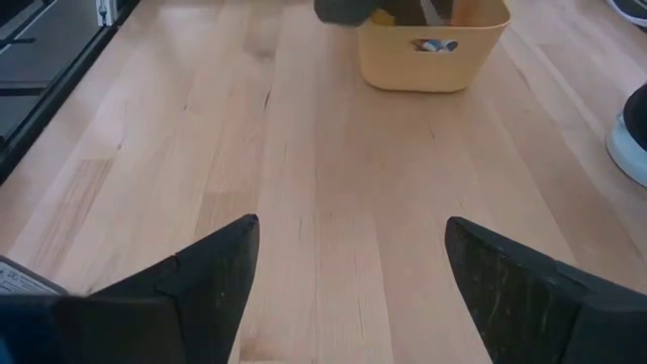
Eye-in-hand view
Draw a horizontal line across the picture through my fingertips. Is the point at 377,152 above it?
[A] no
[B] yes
[B]
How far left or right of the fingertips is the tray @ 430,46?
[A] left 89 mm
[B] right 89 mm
[B]
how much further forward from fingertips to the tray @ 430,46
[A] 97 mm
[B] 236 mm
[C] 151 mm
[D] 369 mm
[B]
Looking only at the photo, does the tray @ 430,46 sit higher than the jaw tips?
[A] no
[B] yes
[B]
